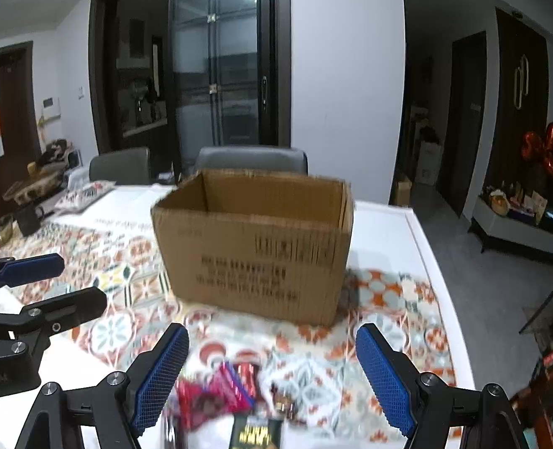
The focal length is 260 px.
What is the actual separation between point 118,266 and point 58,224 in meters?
0.445

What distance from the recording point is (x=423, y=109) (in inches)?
121.18

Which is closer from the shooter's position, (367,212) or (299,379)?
(299,379)

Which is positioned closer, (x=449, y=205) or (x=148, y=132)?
(x=148, y=132)

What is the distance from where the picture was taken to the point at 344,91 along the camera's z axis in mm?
1186

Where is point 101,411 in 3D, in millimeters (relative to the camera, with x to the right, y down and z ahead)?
(-53, 54, 48)

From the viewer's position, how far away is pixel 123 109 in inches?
93.06

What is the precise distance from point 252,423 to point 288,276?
0.527ft

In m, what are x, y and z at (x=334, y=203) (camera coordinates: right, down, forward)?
(0.085, -0.032, 0.374)

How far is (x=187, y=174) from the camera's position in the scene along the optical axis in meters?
1.794

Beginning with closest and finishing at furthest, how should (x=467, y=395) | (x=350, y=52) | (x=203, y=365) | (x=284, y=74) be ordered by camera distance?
(x=467, y=395) < (x=203, y=365) < (x=350, y=52) < (x=284, y=74)

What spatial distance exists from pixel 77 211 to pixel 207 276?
2.274 ft

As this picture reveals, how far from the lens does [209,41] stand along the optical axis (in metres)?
1.277

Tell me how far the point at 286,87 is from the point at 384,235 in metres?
1.064

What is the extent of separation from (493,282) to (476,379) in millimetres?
929

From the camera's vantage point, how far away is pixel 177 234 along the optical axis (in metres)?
0.284

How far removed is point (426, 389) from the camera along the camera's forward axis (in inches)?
2.45

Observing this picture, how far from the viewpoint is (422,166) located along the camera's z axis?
303.2 cm

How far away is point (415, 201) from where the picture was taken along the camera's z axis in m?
2.577

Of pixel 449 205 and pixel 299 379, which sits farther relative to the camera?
pixel 449 205

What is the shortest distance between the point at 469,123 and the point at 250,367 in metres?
3.067

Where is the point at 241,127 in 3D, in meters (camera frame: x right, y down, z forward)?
(-0.215, -0.613, 1.524)

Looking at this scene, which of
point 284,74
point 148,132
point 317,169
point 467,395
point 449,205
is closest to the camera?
point 467,395
